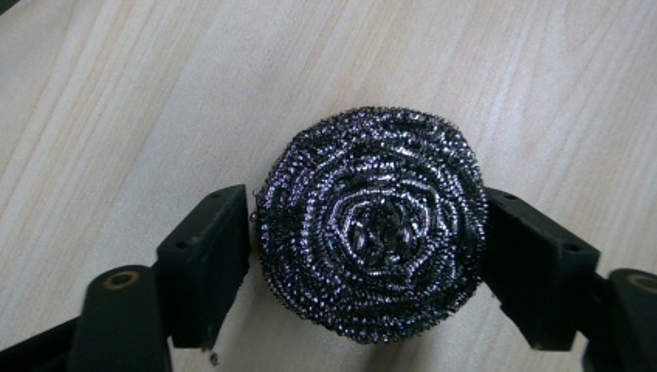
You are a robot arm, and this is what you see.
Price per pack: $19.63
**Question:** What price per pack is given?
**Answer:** $19.63 per pack

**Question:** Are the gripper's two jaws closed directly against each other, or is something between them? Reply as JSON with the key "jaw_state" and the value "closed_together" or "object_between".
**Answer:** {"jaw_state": "object_between"}

**Question:** depth of point (640, 93) relative to point (374, 307), how much more
(in cm)
**Answer:** 4.3 centimetres.

**Question:** How far does point (89, 140) lie from the point of view of this shot, in cm?
**Answer:** 11.1 centimetres.

**Question:** How far apart are point (374, 307) and the steel-wool scourer seen at (372, 225) in real space, point to point, in cm?
**Answer:** 1.9 centimetres.

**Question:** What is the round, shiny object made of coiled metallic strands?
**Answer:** It is a steel-wool scourer.

**Question:** Which one is farther, camera-wise: point (265, 70) or the steel-wool scourer seen at (372, 225)?
**Answer:** Point (265, 70).

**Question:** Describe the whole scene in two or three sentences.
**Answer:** A round, silvery-dark steel-wool scourer sits between the two black jaws of a gripper. Behind it is a pale surface with a wood-grain pattern.

